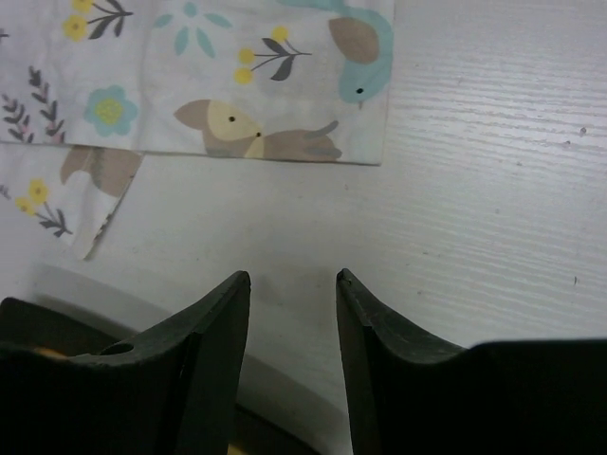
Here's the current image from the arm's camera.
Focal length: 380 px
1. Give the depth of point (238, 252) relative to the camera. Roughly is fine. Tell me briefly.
The distance from the camera to point (238, 252) is 7in.
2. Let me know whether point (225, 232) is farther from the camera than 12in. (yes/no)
No
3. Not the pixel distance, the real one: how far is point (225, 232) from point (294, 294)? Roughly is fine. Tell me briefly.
The 3D distance between point (225, 232) and point (294, 294) comes to 2in.
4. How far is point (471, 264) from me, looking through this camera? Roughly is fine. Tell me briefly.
The camera is separated from point (471, 264) by 6in.
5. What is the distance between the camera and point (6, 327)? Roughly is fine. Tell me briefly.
Measured from the camera, point (6, 327) is 7in away.
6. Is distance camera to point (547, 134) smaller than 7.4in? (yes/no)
Yes
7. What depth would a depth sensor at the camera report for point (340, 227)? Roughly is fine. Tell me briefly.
Looking through the camera, point (340, 227) is about 7in away.
